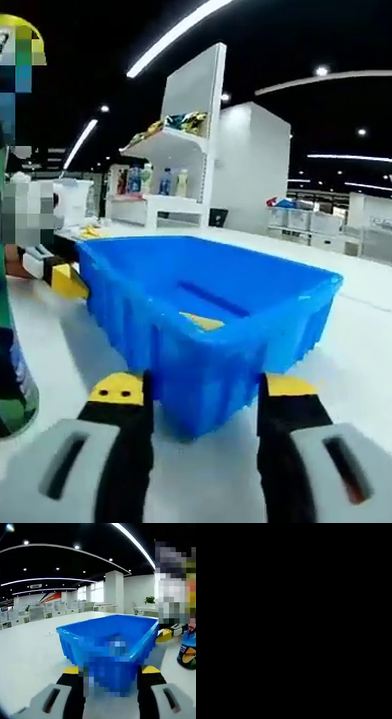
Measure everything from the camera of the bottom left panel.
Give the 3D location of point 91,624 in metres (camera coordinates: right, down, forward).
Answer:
(-0.018, 0.009, 0.231)

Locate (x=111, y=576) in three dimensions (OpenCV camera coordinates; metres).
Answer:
(0.632, -2.331, 4.179)

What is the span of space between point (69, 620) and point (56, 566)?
4.025 metres

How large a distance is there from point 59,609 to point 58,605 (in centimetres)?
11.6

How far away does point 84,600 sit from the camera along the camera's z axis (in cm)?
275.7

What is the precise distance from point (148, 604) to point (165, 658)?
8.949ft

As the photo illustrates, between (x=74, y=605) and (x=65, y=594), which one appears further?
(x=65, y=594)

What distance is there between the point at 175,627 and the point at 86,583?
258.59 inches

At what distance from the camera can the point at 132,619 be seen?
0.271m

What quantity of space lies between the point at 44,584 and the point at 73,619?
6495mm

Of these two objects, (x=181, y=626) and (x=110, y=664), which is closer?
(x=110, y=664)

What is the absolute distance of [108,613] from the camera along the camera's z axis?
922mm

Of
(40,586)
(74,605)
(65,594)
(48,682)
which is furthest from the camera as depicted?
(65,594)

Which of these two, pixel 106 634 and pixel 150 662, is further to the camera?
pixel 106 634

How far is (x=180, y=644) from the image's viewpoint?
17.4 centimetres

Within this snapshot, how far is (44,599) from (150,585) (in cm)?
735.2

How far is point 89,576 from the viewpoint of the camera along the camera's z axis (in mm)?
5096

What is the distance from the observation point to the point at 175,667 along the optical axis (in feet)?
0.339

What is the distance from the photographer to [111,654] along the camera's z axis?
0.076 meters

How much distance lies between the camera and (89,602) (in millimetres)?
2770

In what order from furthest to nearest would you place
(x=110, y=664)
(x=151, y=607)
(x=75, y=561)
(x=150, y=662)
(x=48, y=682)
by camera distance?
(x=75, y=561) > (x=151, y=607) > (x=150, y=662) > (x=48, y=682) > (x=110, y=664)

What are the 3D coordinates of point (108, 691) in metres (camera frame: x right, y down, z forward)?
(0.011, 0.100, 0.096)

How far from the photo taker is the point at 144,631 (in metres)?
0.243
